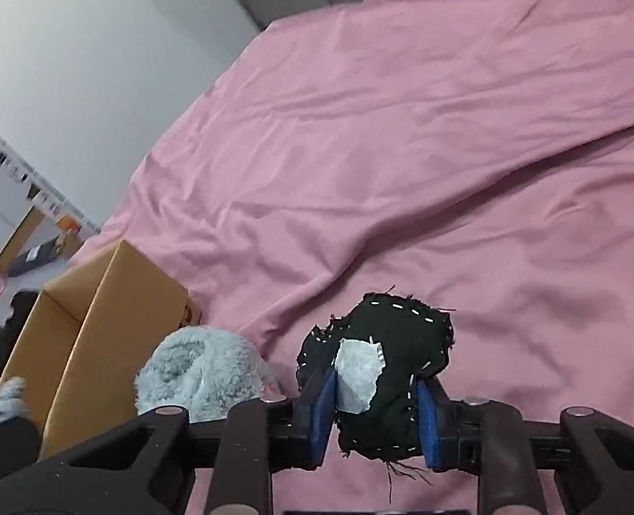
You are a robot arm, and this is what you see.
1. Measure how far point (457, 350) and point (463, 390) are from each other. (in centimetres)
2.3
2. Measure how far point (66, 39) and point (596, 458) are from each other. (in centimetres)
163.9
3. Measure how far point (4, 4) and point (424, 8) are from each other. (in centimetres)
133.2
